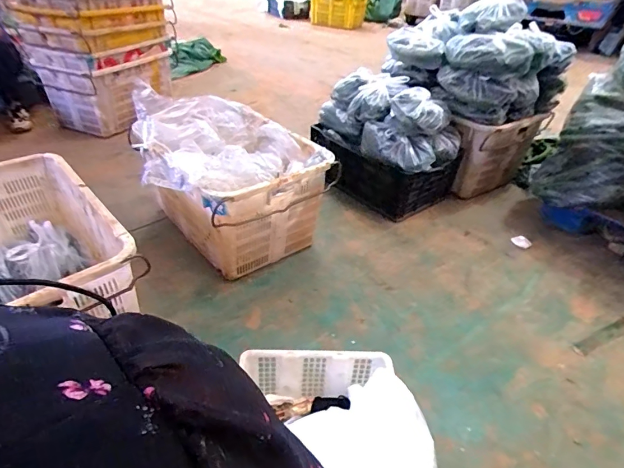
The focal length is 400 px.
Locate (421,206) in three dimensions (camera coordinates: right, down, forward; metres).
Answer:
(0.478, -0.117, 1.796)

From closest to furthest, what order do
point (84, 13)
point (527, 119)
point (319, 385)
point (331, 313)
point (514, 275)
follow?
point (319, 385)
point (331, 313)
point (514, 275)
point (84, 13)
point (527, 119)

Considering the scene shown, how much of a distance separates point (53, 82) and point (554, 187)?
2264 millimetres

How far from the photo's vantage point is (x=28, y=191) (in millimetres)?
1214

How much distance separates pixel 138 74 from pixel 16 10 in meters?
0.536

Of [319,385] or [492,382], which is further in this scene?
[492,382]

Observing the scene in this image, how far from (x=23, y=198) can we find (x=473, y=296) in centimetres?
148.0

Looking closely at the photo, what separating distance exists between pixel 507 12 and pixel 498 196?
76.6 cm

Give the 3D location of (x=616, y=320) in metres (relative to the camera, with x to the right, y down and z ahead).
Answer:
(0.993, 0.285, 1.354)

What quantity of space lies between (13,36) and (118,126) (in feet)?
1.927

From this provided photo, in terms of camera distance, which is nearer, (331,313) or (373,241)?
(331,313)

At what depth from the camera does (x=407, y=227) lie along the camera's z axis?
165.6 cm

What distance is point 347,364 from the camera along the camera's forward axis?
0.938 metres

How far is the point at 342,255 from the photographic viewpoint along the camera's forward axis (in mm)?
1491

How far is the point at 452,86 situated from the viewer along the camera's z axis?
1.720 m

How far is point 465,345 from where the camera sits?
45.75 inches

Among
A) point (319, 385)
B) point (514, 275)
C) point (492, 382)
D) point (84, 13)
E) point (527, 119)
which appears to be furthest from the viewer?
point (527, 119)

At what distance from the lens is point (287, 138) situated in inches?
56.47

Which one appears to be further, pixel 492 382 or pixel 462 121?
pixel 462 121

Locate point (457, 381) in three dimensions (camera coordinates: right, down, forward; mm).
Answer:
(385, 394, 1070)

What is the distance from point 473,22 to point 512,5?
0.166 metres

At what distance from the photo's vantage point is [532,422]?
102.4 centimetres

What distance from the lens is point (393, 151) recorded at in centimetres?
160.1
